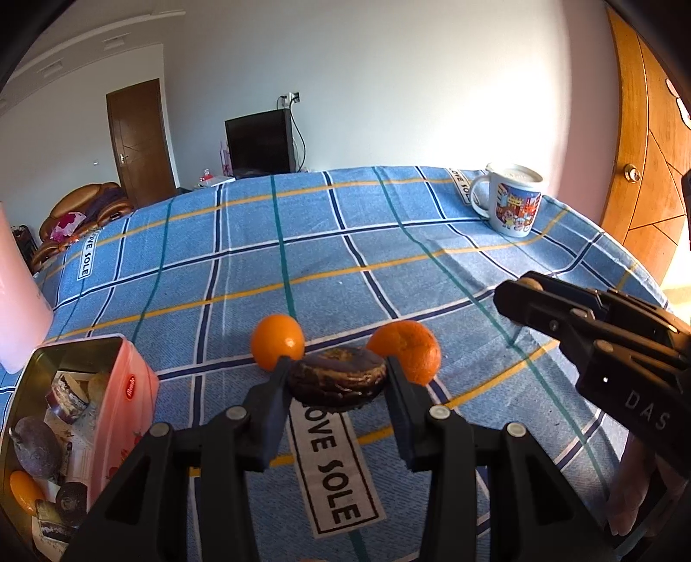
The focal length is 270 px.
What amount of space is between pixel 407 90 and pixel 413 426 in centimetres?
131.6

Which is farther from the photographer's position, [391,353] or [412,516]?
[391,353]

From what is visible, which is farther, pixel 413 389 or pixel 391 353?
pixel 391 353

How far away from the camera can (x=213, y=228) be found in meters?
0.300

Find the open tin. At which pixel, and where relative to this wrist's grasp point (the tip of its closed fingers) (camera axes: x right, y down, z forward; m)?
(129, 384), offset (-0.131, 0.021, -0.010)

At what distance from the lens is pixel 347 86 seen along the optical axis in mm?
1064

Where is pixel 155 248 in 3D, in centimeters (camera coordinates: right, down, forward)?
(-23.7, -6.2, 28.0)

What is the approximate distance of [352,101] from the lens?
1.106m

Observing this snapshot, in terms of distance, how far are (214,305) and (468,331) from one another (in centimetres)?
21.9

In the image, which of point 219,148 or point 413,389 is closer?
point 413,389

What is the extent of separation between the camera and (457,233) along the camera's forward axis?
0.326 metres

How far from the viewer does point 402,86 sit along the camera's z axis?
90.3 cm

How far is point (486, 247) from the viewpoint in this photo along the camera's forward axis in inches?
11.76

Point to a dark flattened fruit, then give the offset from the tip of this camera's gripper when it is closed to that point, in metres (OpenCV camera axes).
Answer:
[337,380], offset (0.000, -0.005, -0.039)

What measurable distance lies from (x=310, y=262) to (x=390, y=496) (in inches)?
8.87

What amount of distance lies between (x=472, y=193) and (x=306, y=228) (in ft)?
0.829

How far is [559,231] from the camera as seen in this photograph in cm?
29.5

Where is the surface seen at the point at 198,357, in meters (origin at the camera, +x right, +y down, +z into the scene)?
(-0.107, 0.047, 0.178)

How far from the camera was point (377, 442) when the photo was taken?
0.432 ft
